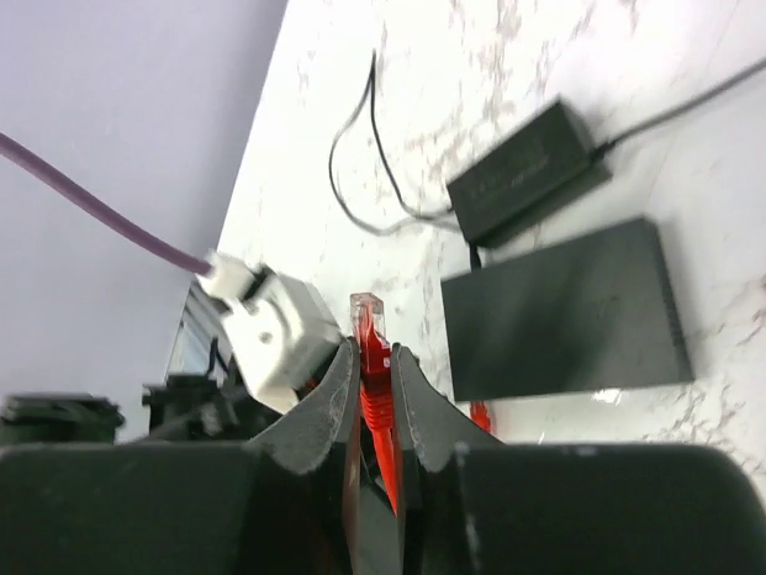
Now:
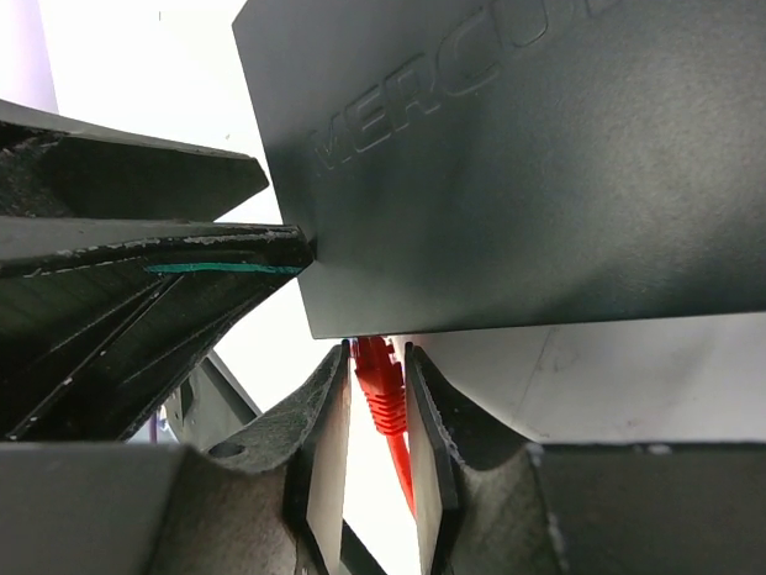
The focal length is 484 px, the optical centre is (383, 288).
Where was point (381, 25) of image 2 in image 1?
[510, 304]
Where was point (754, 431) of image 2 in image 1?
[609, 435]
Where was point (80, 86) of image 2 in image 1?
[253, 250]
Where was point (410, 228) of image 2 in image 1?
[512, 364]
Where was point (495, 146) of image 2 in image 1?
[544, 345]
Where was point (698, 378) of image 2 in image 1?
[595, 420]
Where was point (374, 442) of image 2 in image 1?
hidden
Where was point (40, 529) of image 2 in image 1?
on the gripper
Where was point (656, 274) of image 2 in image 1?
[582, 382]
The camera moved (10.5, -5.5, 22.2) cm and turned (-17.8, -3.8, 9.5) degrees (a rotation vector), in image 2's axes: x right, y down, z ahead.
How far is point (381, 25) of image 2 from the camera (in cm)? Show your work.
Match in image 1: (510, 304)
Lens distortion: small
Without the rotation = (510, 304) rotated by (17.8, 3.8, -9.5) degrees = (540, 123)
Parallax in x = 540 - 381 = 159 px
Pixels from centre = 540 - 383 = 157 px
Depth = (focal length * move right - pixels from centre * move ahead) / parallax = (484 * 10.5 - 157 * 22.2) / 159 = (5082 - 3485.4) / 159 = 1596.6 / 159 = 10.0 cm
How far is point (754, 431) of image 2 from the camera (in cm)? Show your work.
Match in image 1: (609, 435)
Lens distortion: small
Without the rotation = (609, 435) rotated by (17.8, 3.8, -9.5) degrees = (650, 242)
Parallax in y = 242 - 431 = -189 px
Pixels from centre = 242 - 288 = -46 px
Depth = (focal length * move down - pixels from centre * move ahead) / parallax = (484 * (-5.5) - (-46) * 22.2) / (-189) = (-2662 - (-1021.2)) / (-189) = -1640.8 / (-189) = 8.7 cm
